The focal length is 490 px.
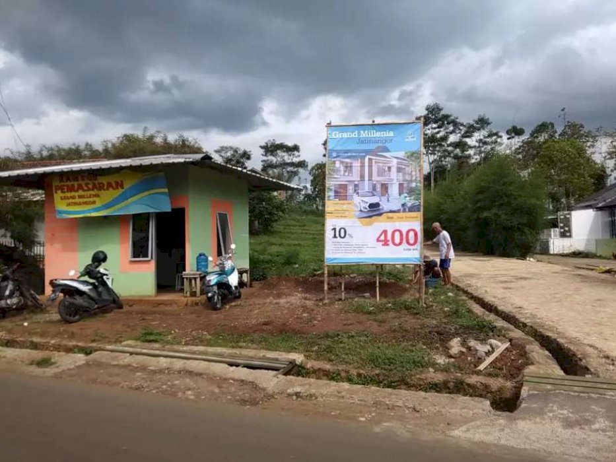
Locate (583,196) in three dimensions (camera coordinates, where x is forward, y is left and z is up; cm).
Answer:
(4294, -2406, 303)

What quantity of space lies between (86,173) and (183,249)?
131 inches

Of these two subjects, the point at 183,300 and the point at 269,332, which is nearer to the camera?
the point at 269,332

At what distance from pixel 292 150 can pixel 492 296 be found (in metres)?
49.3

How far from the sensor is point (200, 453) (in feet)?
12.0

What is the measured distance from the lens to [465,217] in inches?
1168

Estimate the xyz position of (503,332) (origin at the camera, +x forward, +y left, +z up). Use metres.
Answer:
(7.19, -2.86, -1.48)

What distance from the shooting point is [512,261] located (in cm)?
2244

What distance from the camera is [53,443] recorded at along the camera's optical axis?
12.7ft

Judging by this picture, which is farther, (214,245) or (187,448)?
(214,245)

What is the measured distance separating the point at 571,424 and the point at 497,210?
913 inches

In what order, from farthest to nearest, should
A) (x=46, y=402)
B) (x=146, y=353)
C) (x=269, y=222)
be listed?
(x=269, y=222), (x=146, y=353), (x=46, y=402)

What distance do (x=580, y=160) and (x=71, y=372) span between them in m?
44.0

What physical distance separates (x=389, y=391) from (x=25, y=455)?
3.25 m

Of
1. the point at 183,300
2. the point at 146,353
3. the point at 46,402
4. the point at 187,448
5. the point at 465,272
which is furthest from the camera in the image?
the point at 465,272

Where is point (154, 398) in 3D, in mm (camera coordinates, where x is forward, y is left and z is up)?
(5031, 1569, -1721)

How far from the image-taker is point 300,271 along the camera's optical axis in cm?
1507

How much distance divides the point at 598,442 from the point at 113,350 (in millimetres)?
5822

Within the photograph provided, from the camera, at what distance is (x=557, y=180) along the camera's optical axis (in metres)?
41.6

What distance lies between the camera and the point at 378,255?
9.59m

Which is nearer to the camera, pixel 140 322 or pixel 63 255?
pixel 140 322

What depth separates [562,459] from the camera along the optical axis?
353cm

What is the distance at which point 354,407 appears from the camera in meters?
4.67
